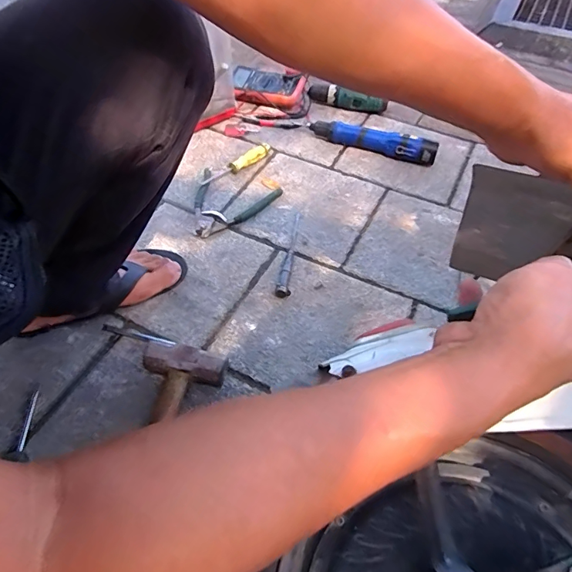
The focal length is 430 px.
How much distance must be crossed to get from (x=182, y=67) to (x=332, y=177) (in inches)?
21.65

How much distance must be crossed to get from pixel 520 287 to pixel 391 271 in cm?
49.1

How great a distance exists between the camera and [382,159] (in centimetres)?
91.6

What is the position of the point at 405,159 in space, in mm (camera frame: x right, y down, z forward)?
(249, -263, 903)

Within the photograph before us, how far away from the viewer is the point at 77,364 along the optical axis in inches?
23.88

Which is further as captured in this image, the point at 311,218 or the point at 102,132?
the point at 311,218

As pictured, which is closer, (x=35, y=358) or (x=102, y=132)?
(x=102, y=132)

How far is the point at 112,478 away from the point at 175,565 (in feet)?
0.158

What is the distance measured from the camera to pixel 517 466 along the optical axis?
0.340 metres

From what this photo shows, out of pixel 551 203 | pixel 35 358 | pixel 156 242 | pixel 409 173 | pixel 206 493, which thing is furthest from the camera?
pixel 409 173

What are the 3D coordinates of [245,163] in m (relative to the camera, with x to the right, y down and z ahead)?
(-0.082, -0.246, 0.871)

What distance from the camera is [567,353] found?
0.233 metres

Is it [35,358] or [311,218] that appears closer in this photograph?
[35,358]

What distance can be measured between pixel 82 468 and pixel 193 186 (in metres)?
0.685

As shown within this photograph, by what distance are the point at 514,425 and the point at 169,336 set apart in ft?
1.525

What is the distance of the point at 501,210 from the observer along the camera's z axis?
0.421 metres

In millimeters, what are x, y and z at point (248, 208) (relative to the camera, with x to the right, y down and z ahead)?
(-71, -146, 816)

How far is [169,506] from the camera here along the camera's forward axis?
0.191 meters

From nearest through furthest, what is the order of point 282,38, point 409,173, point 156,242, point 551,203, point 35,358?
point 282,38
point 551,203
point 35,358
point 156,242
point 409,173

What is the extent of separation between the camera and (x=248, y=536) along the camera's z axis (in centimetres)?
19.6

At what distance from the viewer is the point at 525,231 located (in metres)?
0.415

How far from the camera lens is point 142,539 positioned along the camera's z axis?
0.608 ft

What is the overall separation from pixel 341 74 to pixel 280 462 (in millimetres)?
265
